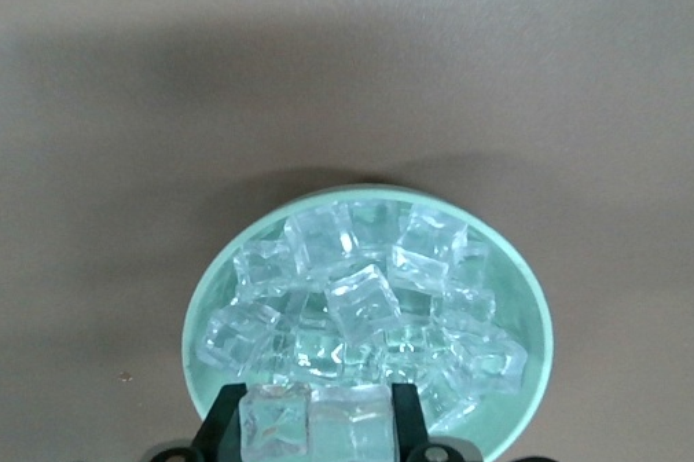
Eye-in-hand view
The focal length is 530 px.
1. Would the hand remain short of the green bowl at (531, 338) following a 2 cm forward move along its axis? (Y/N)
Y
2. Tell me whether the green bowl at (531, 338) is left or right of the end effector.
right
